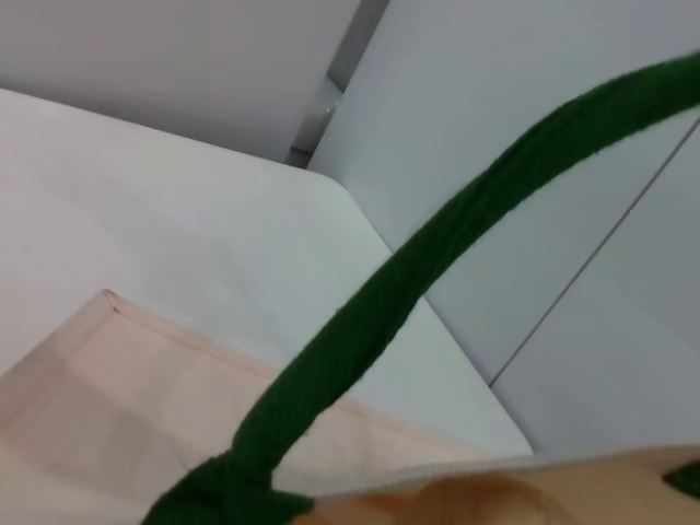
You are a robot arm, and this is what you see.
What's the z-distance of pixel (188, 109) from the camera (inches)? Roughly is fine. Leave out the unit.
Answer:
29
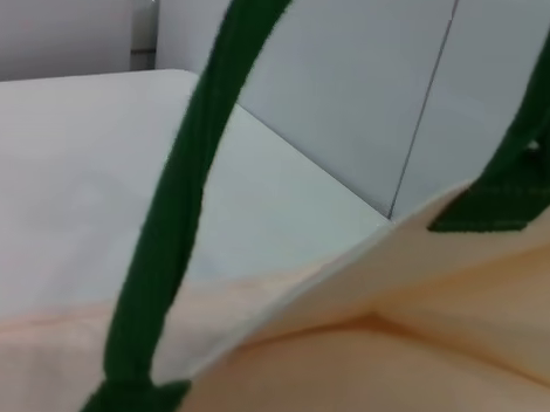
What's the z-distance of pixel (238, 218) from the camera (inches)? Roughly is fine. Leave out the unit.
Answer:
22
